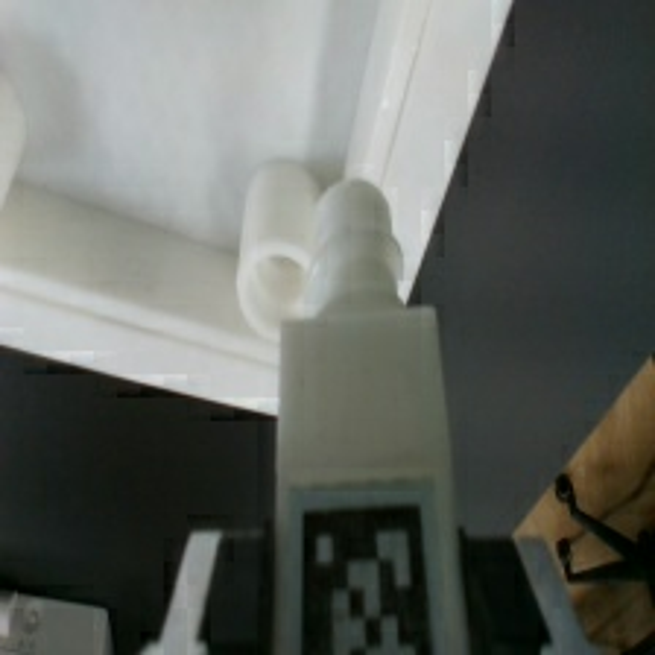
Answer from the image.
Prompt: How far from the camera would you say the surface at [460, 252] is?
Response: 8.0 inches

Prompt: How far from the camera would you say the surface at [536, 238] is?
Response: 7.9 inches

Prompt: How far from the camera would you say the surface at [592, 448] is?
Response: 64.9 inches

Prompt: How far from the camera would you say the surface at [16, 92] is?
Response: 6.5 inches

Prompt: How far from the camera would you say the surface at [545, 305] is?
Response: 8.6 inches

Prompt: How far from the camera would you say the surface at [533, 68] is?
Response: 6.4 inches

